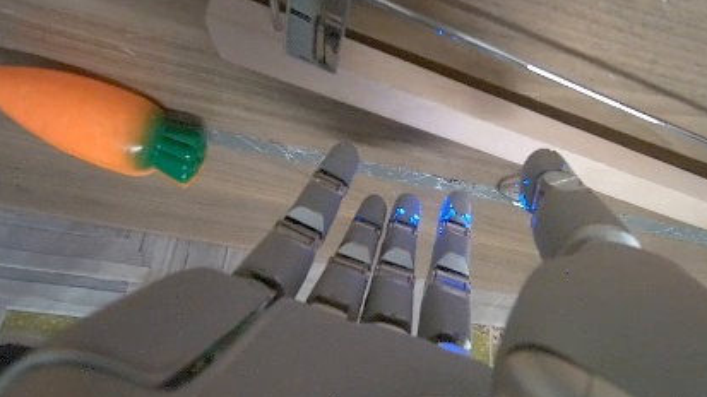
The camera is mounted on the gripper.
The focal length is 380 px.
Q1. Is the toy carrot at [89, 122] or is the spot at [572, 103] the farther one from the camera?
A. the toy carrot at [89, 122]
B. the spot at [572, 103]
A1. A. the toy carrot at [89, 122]

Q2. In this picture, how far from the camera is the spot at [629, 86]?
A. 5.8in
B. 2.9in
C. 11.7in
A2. A. 5.8in

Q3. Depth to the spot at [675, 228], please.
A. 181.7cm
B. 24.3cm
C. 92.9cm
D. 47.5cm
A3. B. 24.3cm

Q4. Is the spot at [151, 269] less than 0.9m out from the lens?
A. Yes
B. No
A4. A. Yes

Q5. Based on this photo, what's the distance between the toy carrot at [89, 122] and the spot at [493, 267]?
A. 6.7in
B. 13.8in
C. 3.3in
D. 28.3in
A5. B. 13.8in

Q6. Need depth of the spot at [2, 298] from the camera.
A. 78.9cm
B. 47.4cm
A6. B. 47.4cm

